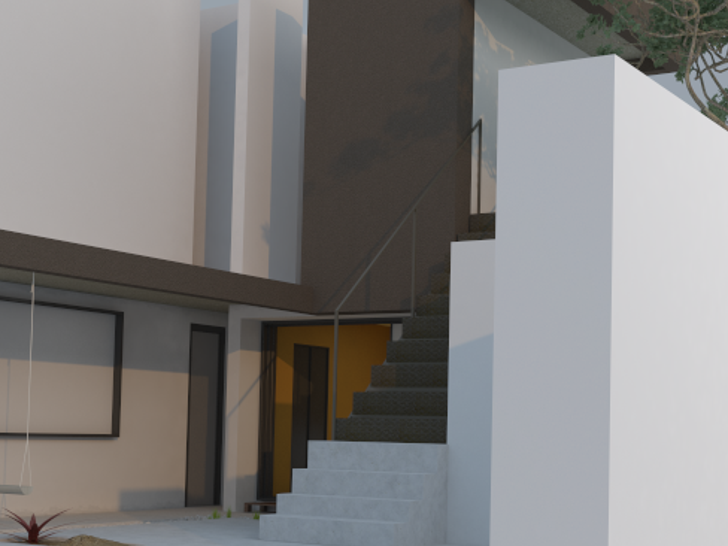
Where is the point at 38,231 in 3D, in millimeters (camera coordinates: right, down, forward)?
(-3114, -386, 12728)

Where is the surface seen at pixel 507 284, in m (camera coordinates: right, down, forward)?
(0.56, 0.04, 5.09)

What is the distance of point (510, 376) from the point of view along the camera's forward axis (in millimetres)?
5043

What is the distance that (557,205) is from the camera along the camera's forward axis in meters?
5.02

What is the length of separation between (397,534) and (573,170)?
463cm

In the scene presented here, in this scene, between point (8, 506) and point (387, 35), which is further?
point (387, 35)

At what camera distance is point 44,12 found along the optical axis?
1296 cm

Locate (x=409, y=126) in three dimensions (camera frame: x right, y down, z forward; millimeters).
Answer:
(440, -1404, 12743)

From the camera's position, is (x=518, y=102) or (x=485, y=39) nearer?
(x=518, y=102)

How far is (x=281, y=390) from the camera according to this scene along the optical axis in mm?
14523

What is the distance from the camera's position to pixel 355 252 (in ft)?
42.4

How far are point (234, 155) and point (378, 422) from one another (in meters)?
4.92

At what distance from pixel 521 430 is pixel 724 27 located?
6784 millimetres

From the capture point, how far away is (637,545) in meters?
5.00

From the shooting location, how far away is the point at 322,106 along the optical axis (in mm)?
13329

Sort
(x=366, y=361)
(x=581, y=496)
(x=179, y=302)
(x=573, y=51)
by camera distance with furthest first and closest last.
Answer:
1. (x=366, y=361)
2. (x=573, y=51)
3. (x=179, y=302)
4. (x=581, y=496)

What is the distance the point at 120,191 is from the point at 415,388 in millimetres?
4574

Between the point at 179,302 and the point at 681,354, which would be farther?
the point at 179,302

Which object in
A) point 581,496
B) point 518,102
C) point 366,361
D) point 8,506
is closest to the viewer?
point 581,496

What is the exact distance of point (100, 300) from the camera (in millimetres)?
13392

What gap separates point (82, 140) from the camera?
1330cm

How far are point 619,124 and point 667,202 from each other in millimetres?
575

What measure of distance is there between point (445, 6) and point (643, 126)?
7736 mm
